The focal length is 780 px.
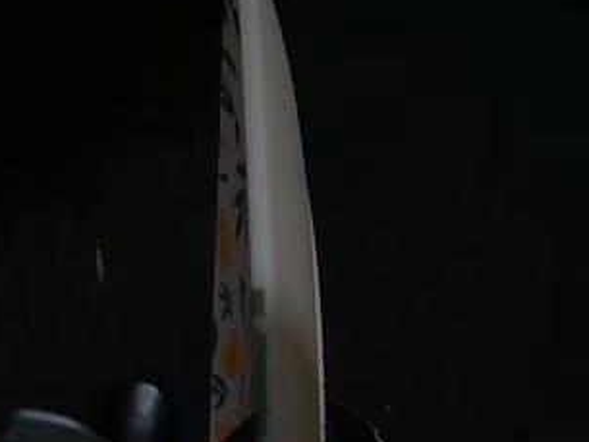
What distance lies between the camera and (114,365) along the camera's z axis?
2.039 feet

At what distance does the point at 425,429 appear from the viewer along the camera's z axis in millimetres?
648

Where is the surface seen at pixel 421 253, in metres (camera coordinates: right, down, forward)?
(0.106, 0.030, 0.670)

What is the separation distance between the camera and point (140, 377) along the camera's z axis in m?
0.62

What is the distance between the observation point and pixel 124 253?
640 mm

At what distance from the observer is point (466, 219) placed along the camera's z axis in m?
0.68

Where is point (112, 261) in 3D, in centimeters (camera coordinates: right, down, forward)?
(-15.1, 3.4, 63.8)

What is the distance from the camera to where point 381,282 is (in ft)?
2.17

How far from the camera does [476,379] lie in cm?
65.9

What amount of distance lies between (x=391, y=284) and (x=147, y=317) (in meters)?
0.20

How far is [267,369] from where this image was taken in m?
0.07

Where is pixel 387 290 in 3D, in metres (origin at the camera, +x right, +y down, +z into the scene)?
(0.077, 0.060, 0.662)

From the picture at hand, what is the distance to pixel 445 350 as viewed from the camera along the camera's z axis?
2.165 ft
